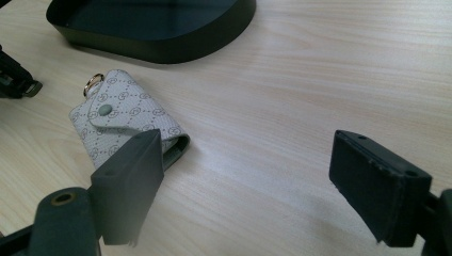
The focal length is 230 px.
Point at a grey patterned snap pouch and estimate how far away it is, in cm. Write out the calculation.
Location: (119, 112)
Edges: (92, 160), (153, 100)
Span in the image = sqrt((153 - 92)^2 + (160 - 100)^2) = 86 px
True span: about 6.1 cm
Distance from the camera = focal length * true span / span in the image = 230 * 6.1 / 86 = 16.3 cm
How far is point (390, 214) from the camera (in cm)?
6.5
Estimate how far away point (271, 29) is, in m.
0.219
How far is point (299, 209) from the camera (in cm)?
13.2
